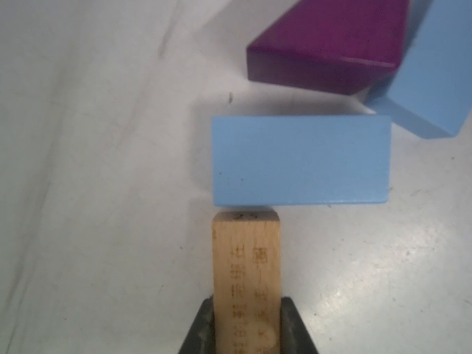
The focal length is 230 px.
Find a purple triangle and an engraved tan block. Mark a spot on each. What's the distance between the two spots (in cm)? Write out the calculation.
Purple triangle: pixel (335, 28), depth ≈ 6.0 cm
Engraved tan block: pixel (246, 255), depth ≈ 7.6 cm
Offset across the image ≈ 6.3 cm
Depth offset = 7.6 − 6.0 = 1.6 cm
Total distance = √(offset across the image² + depth offset²) = √(6.3² + 1.6²) = 6.5 cm
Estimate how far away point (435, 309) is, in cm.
9.5
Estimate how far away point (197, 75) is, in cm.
8.5
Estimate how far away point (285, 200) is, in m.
0.076
